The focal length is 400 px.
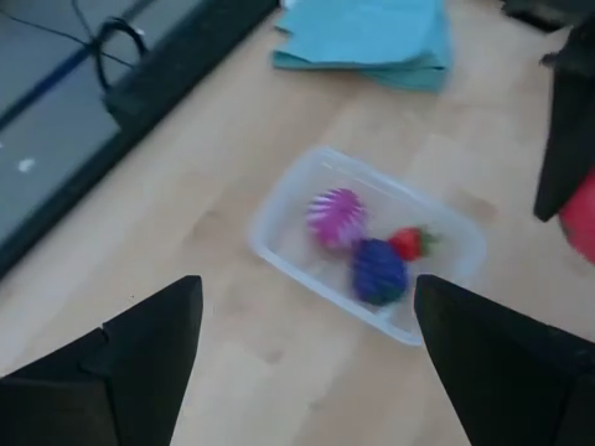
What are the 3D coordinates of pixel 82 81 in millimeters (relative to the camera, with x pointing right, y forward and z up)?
(-886, 1599, 585)

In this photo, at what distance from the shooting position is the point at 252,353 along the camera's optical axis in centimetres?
34.6

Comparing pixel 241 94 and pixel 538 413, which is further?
pixel 241 94

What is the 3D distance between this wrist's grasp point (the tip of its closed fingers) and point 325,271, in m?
0.269

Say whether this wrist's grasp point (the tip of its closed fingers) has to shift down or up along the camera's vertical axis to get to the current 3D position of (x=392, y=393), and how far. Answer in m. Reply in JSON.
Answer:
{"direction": "down", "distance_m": 0.122}

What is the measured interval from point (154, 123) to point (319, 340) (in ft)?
0.959

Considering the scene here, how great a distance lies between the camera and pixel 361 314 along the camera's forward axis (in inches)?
12.53

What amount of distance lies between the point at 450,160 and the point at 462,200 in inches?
1.87

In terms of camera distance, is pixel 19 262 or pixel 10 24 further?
pixel 10 24

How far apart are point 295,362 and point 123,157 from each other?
27.7 centimetres

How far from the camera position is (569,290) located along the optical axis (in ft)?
1.240

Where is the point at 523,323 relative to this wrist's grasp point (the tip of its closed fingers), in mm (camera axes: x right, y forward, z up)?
(38, -33, 1)

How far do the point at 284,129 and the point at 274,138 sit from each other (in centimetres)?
1.6

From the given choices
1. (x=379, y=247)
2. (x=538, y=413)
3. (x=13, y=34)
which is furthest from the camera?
(x=13, y=34)

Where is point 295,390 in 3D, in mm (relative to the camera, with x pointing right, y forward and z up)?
(-2, 335, -141)

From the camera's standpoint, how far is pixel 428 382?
0.341 m

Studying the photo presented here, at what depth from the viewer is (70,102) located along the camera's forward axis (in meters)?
1.557

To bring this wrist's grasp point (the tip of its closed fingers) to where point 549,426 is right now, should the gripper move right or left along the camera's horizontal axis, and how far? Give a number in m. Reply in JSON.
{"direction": "right", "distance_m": 0.035}

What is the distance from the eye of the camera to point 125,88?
0.823 m

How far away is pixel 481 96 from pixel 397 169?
14.6 centimetres

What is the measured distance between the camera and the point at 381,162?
16.93 inches

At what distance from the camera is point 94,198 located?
0.404 meters

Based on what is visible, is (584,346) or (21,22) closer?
(584,346)

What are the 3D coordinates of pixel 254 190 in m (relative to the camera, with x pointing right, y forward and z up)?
(-0.045, 0.413, 0.034)

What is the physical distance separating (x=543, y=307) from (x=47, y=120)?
173.2 centimetres

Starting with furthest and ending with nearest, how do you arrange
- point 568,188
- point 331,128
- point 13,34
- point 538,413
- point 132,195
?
point 13,34 > point 331,128 > point 132,195 > point 568,188 > point 538,413

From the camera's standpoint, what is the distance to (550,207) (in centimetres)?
20.2
